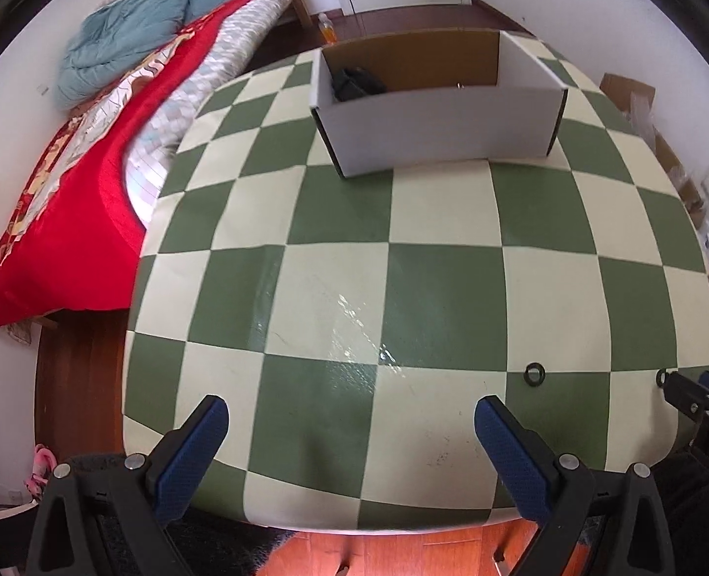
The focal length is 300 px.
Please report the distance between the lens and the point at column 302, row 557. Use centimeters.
46.7 cm
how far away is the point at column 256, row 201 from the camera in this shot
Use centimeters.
24.8 cm
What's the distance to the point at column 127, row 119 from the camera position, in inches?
14.0 in
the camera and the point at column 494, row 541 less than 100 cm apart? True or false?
true
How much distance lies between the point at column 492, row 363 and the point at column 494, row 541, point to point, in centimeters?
57.3 cm
